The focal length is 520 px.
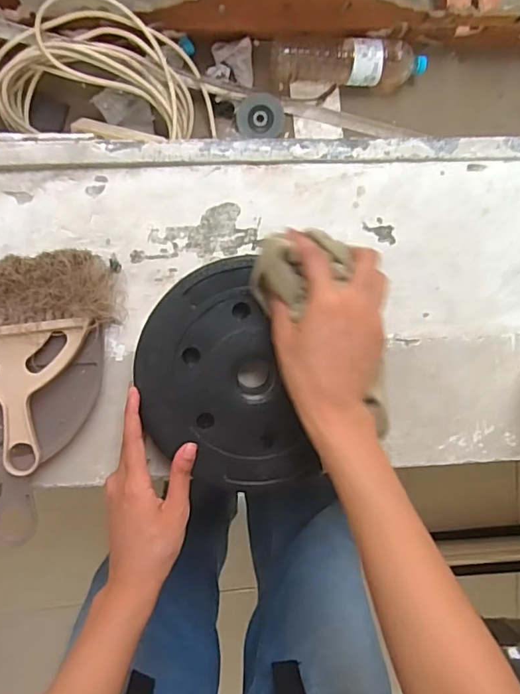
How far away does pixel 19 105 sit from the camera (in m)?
1.04

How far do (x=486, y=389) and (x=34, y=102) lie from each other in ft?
3.37

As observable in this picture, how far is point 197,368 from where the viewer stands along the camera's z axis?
1.378 ft

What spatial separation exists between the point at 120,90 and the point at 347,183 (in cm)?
75.4

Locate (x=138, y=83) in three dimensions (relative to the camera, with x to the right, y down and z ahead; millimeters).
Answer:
(-229, -498, 994)

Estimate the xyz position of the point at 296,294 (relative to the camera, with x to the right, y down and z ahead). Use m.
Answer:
(0.027, -0.038, 0.380)

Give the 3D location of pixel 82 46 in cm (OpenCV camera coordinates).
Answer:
(-33.2, -56.3, 98.3)

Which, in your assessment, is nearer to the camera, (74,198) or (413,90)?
(74,198)

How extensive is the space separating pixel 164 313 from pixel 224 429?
0.10 metres

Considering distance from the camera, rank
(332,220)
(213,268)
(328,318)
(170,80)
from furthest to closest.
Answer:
(170,80) > (332,220) > (213,268) > (328,318)

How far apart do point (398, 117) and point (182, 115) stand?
0.47 meters

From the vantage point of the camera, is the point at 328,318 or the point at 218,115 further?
the point at 218,115

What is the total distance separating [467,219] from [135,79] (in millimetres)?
775

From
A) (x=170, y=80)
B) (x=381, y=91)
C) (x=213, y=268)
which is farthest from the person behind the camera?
(x=381, y=91)

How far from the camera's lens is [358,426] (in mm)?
354

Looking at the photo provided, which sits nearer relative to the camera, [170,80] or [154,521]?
[154,521]

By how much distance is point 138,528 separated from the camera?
38.5 centimetres

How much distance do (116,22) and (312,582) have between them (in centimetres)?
100.9

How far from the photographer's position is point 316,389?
359 millimetres

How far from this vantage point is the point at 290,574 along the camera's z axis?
62.9 cm

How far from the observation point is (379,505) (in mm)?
332

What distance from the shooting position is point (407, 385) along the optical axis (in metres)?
0.47

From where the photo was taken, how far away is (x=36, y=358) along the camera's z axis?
1.397ft
